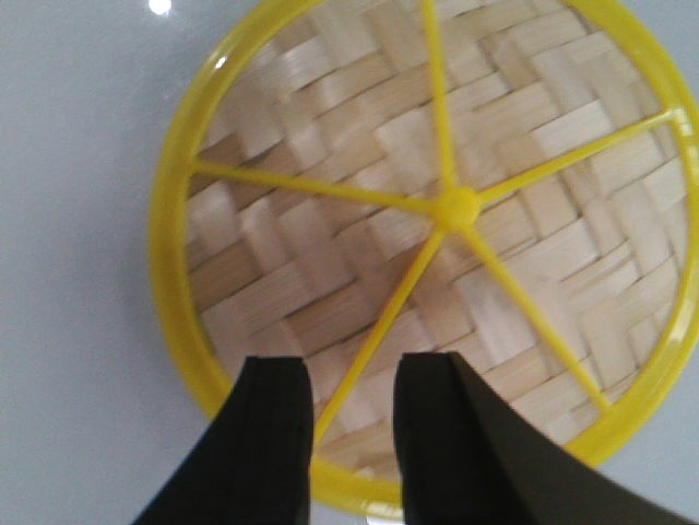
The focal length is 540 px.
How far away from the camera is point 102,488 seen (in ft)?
0.691

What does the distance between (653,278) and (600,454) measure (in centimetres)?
6.8

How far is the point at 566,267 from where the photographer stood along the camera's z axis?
19.2cm

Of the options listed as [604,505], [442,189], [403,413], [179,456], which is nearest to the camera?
[604,505]

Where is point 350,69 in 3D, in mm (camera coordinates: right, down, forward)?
(2, -67, 200)

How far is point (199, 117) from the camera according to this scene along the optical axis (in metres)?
0.205

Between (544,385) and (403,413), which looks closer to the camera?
(403,413)

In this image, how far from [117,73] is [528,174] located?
16.9cm

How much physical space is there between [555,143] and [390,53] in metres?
0.069

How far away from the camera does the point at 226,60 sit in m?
0.208

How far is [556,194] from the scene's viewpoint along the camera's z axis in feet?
0.631

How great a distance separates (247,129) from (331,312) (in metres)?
0.075

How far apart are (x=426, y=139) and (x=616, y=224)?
0.077 m

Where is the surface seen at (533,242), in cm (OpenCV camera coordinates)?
(6.6, -0.3, 19.0)

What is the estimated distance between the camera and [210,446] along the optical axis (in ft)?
0.279

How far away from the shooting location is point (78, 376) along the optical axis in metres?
0.214

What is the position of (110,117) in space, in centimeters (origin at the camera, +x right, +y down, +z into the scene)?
(-9.7, -5.4, 22.3)

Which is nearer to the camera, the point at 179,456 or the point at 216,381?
the point at 216,381

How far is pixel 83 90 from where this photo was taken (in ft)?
0.733

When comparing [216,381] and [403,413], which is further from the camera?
[216,381]

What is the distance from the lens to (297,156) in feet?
0.641

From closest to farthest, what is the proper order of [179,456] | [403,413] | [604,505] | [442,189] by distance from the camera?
[604,505] < [403,413] < [442,189] < [179,456]

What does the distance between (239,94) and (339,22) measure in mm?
47
